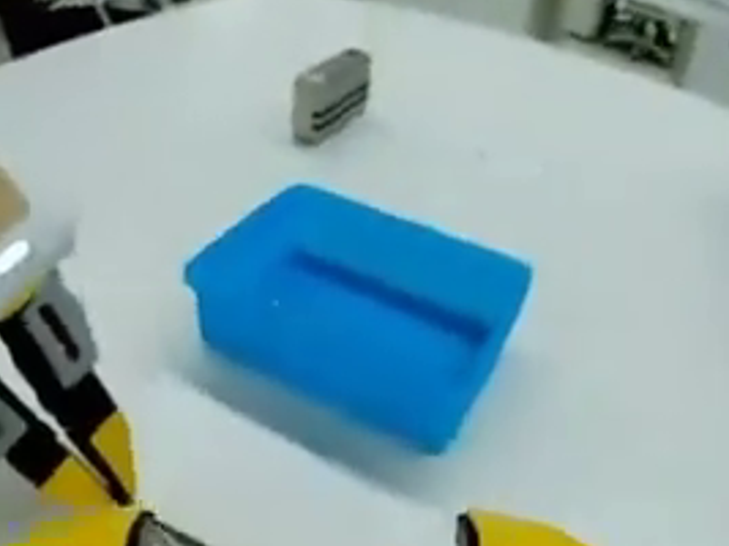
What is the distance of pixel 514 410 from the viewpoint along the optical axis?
1.042ft

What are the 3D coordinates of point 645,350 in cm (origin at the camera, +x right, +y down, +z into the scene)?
(19.6, 5.6, 36.6)

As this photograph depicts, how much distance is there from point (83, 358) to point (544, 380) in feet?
0.846

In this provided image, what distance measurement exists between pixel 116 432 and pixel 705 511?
31.0 centimetres

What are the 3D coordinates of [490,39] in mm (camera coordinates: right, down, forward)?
(233, -413, 961)

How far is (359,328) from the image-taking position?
35.5 centimetres

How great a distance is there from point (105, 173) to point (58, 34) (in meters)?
1.967

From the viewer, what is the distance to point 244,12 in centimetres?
97.1

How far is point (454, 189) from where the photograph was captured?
51.0 cm

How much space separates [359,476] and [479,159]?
0.378 meters

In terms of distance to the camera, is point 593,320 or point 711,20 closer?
point 593,320

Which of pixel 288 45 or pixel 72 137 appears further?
pixel 288 45

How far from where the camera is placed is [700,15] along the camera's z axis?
6.957 ft

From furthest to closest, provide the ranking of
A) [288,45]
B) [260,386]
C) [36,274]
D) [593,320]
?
[288,45], [593,320], [260,386], [36,274]

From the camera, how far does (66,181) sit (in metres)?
0.456

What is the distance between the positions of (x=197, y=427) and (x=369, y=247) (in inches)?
6.38

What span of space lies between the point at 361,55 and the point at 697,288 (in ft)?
1.299

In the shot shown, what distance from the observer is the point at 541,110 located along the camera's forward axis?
2.297 ft

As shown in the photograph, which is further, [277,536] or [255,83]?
[255,83]

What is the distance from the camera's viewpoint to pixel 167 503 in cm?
24.7

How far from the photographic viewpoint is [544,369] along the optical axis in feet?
1.133

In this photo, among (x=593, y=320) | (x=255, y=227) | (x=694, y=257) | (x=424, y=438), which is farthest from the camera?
(x=694, y=257)

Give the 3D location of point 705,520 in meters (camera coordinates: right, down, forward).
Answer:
(0.193, 0.139, 0.261)
